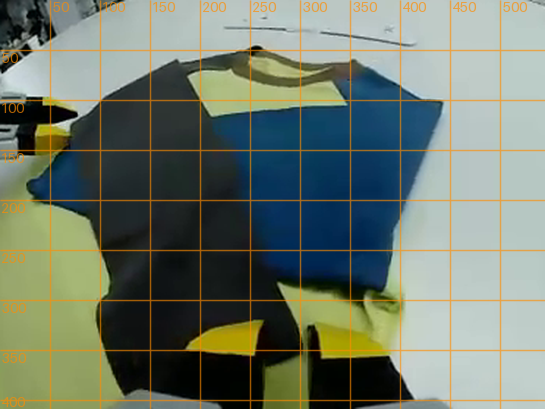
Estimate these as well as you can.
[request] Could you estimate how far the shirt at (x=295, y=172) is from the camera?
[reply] 18.0 cm.
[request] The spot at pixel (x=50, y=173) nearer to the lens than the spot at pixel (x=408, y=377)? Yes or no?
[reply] No.
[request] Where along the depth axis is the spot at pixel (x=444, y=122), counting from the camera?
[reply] 19.6 cm.
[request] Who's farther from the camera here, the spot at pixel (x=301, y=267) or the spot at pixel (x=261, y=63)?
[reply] The spot at pixel (x=261, y=63).
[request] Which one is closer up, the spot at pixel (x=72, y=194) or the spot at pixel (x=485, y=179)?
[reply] The spot at pixel (x=485, y=179).
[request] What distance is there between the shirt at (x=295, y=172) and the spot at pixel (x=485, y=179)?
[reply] 11.8 cm.
